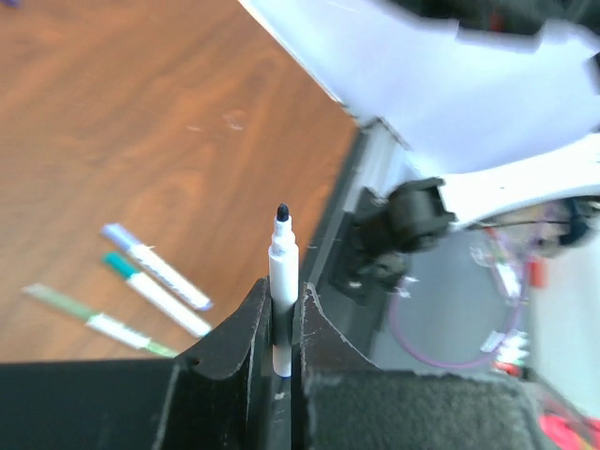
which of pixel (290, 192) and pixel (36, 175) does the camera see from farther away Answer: pixel (290, 192)
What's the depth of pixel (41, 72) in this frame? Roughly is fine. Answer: ~0.35 m
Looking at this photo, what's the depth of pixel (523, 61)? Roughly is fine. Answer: ~0.58 m
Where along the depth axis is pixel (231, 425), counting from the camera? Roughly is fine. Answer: ~0.06 m
